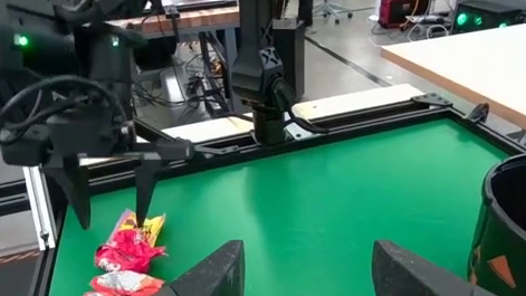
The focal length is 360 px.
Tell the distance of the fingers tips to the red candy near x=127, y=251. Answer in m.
0.392m

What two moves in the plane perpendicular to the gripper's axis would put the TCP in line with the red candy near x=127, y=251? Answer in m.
left: 0.193m; down: 0.165m

